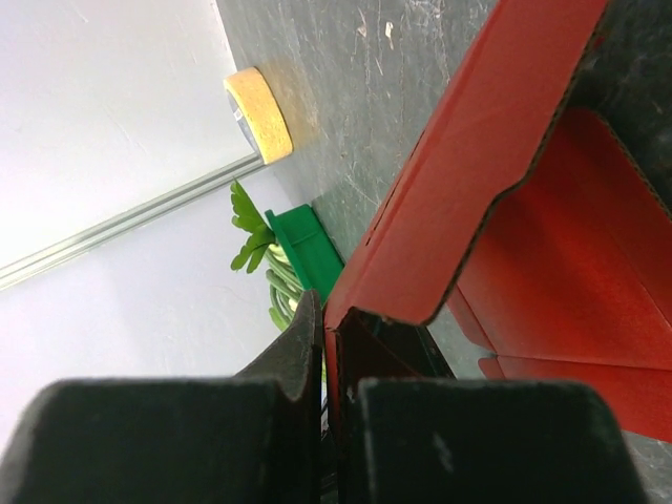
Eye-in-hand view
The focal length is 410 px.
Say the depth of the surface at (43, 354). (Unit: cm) Approximately 77.4 centimeters.
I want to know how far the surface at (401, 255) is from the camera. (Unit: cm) Around 7.2 centimeters.
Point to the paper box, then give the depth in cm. (477, 168), 6.9 centimeters
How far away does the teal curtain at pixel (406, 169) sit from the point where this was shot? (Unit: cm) This image doesn't seem to have a teal curtain in it.
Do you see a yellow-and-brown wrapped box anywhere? no
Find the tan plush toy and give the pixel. I'd need a view that shows the tan plush toy, and this one doesn't.
